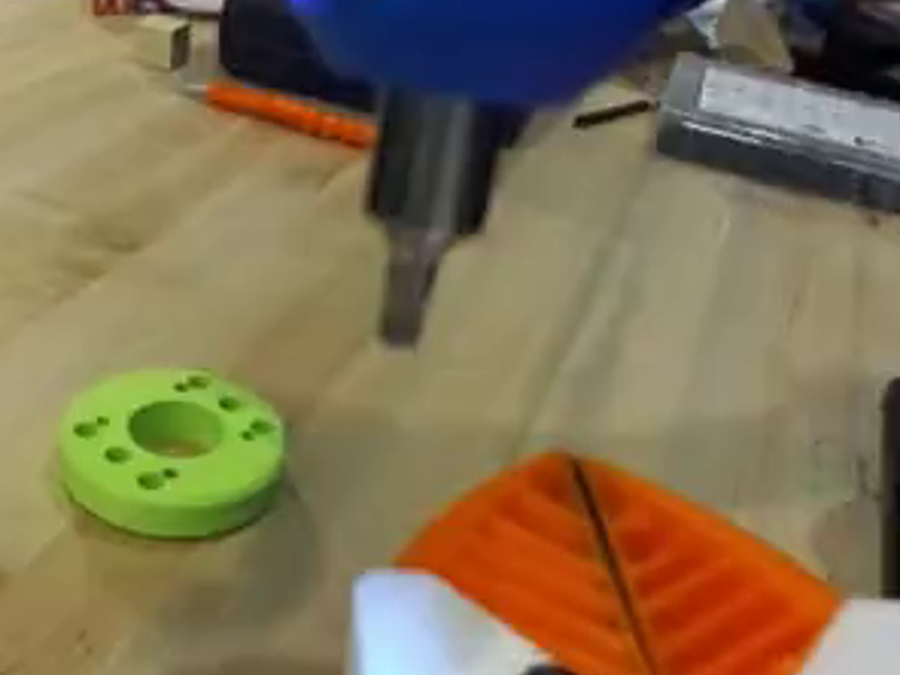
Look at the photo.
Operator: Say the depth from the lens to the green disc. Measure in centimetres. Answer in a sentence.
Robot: I'd say 44.9 centimetres.
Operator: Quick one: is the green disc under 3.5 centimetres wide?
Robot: no
